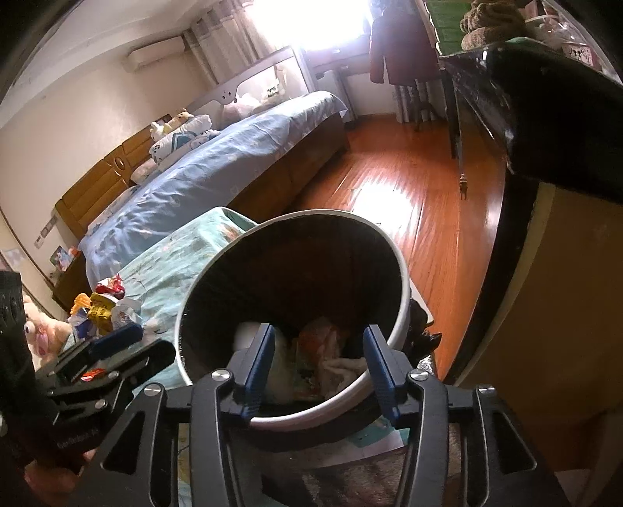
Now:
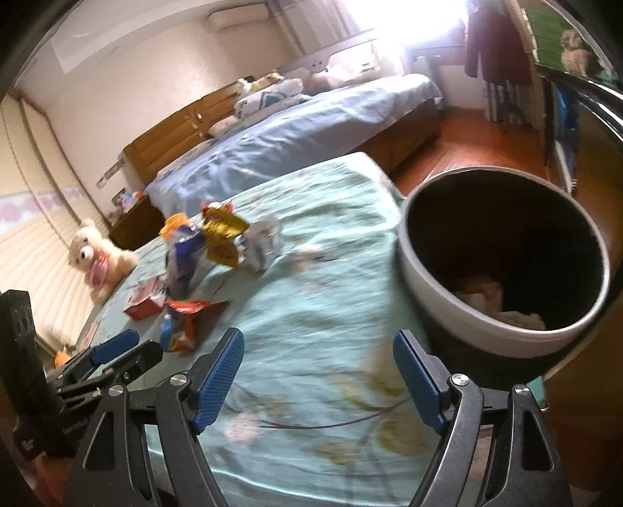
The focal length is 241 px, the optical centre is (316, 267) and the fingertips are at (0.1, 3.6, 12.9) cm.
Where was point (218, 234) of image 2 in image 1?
[98, 317]
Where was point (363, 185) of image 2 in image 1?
[200, 251]
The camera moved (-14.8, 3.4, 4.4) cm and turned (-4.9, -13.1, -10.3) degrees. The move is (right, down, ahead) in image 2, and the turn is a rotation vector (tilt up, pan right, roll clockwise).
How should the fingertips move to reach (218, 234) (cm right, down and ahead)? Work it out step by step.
Match in image 1: (98, 317)
Lens distortion: too large to triangulate
Estimated depth ≈ 25.8 cm
Right of the camera ≈ -11.2 cm
Down from the camera ≈ -3.8 cm
Offset = (right, down, depth) - fingertips = (-11.2, -3.8, 25.8) - (0.1, 3.6, 12.9) = (-11.3, -7.4, 12.9) cm
Is that point where the fingertips would close? no
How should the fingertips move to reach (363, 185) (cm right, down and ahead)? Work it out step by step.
Match in image 1: (200, 251)
Lens distortion: too large to triangulate
Estimated depth ≈ 30.8 cm
Right of the camera ≈ 6.4 cm
Down from the camera ≈ -11.1 cm
Offset = (right, down, depth) - fingertips = (6.4, -11.1, 30.8) - (0.1, 3.6, 12.9) = (6.3, -14.7, 17.9) cm
Is that point where the fingertips would close? no
